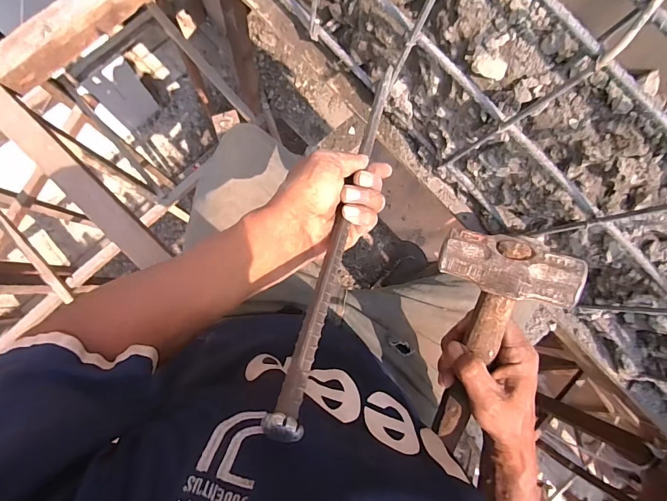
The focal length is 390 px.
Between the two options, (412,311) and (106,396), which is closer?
(106,396)

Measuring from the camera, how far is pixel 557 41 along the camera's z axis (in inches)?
18.05

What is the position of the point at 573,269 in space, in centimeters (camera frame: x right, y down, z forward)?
(16.9, 1.4, 27.4)

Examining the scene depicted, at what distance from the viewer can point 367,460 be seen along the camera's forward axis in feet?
0.84

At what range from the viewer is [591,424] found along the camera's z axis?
151.5cm

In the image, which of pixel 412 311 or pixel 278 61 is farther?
pixel 278 61

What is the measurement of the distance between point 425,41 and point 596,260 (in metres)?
0.39

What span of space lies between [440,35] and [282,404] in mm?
508

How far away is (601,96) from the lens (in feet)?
1.52

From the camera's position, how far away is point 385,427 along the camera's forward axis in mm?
320

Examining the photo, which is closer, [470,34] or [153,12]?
[470,34]

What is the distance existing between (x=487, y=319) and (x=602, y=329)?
1.523ft

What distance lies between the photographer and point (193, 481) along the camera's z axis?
0.620 ft

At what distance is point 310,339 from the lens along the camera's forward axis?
24.7 centimetres

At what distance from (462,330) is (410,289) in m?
0.21

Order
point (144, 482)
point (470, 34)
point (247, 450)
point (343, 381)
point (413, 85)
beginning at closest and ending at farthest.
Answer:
point (144, 482), point (247, 450), point (343, 381), point (470, 34), point (413, 85)

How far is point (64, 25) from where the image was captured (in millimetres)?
664

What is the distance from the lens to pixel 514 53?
18.80 inches

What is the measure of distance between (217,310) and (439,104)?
439 mm

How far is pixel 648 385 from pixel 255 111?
165.8 cm

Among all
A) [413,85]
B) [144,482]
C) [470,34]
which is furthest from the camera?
[413,85]

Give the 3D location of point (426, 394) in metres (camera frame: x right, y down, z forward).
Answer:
(0.123, 0.190, 0.513)

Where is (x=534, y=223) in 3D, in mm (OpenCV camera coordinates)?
(322, -42, 623)
